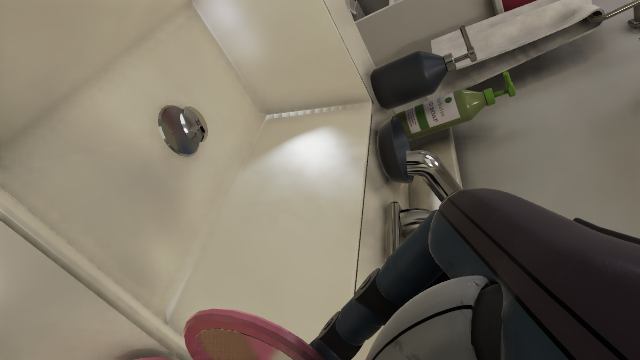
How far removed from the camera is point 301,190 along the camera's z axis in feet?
1.530

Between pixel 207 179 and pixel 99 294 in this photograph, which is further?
pixel 207 179

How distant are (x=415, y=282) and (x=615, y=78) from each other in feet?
2.412

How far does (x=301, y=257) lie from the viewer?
39.3 centimetres

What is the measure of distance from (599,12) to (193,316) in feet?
2.696

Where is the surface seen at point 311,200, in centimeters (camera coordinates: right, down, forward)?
(-0.9, 2.3, 45.5)

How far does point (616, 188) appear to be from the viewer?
0.515m

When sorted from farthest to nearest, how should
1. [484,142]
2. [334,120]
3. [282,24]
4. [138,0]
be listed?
[484,142], [334,120], [282,24], [138,0]

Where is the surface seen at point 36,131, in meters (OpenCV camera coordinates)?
(-0.196, -0.034, 0.283)

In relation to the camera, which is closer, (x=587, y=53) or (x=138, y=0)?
(x=138, y=0)

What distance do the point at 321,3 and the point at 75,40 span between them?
0.351m

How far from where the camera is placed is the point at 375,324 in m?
0.129

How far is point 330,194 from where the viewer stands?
0.464m

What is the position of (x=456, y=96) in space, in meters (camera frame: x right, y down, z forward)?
(0.229, -0.140, 0.686)

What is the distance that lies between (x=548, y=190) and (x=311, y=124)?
0.340 m

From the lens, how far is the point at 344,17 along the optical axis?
0.630 m

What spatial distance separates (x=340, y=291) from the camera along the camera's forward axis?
1.202 ft

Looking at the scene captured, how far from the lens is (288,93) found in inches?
23.00

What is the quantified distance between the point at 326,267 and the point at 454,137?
0.470m

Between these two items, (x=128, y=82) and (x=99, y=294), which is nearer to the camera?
(x=99, y=294)

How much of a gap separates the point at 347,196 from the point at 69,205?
272 millimetres

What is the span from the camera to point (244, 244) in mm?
401

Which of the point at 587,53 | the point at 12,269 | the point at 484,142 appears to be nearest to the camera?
the point at 12,269
